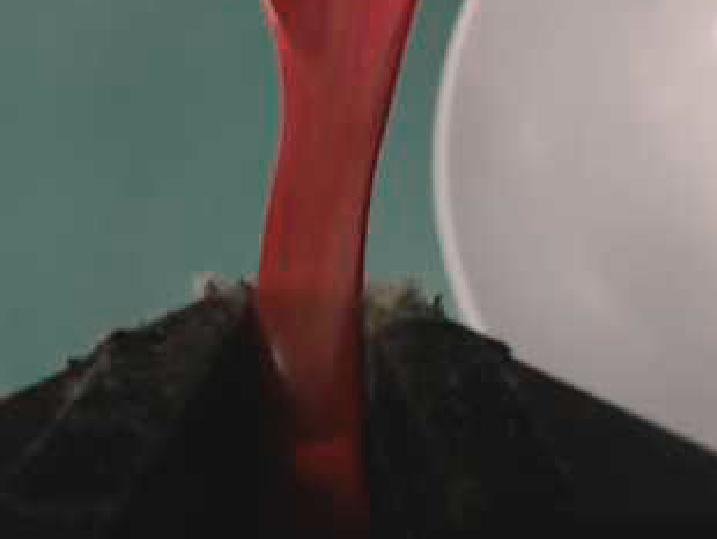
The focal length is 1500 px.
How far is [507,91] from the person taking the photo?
12.59 inches

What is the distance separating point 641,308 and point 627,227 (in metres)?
0.02

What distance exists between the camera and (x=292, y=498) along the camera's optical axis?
0.492 feet

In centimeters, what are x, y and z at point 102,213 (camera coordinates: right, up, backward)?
(-8.7, 1.9, -51.1)

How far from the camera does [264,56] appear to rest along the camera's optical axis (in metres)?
0.46

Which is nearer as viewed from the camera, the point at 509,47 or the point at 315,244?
the point at 315,244

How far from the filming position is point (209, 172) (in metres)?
0.47

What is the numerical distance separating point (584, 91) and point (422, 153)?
9.4cm

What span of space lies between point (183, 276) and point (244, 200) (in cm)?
3.6

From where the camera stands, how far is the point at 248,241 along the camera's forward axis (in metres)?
0.46

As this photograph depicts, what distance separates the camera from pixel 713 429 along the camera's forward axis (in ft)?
0.96

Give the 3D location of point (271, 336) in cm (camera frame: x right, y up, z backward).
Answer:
(-0.9, -0.7, -15.5)

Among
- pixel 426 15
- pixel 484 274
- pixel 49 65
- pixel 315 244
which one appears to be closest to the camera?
pixel 315 244

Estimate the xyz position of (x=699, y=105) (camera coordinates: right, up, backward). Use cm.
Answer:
(7.5, 3.6, -33.1)

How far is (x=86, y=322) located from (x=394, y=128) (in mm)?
150

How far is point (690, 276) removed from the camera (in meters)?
0.32

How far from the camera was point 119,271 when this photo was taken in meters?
0.50

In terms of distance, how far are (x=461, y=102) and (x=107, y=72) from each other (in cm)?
22.7

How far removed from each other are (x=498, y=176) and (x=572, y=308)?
3.2cm

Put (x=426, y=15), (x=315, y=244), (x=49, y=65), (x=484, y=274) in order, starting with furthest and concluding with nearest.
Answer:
(x=49, y=65) > (x=426, y=15) > (x=484, y=274) > (x=315, y=244)

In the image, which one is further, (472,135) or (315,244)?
(472,135)

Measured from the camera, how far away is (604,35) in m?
0.33
